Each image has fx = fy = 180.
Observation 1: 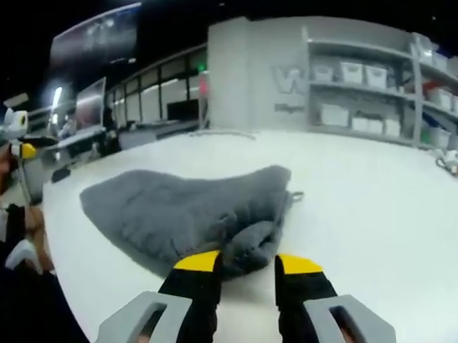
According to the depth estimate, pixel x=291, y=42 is 214.4 centimeters from the camera.
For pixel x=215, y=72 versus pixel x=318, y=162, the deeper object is pixel x=215, y=72.
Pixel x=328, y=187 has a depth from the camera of 30.0 centimeters.
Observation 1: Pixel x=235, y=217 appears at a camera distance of 16.8 centimeters.
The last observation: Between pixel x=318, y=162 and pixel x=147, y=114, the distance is 504.0 centimeters.
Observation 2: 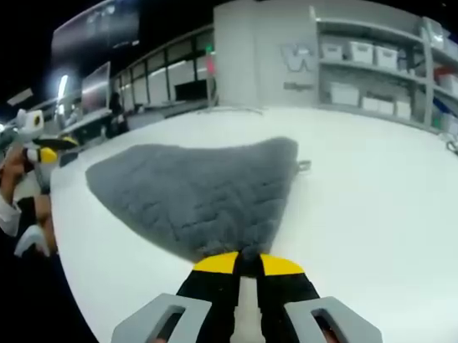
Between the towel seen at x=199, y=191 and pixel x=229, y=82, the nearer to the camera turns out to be the towel seen at x=199, y=191.
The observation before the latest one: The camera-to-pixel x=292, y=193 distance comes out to 27.9 centimeters.
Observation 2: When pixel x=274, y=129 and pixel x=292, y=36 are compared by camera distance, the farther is pixel x=292, y=36.
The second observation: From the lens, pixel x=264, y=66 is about 244.8 centimeters away.
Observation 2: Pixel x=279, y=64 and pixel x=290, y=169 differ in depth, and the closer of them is pixel x=290, y=169.
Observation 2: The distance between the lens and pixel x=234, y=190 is 15.0 centimeters.
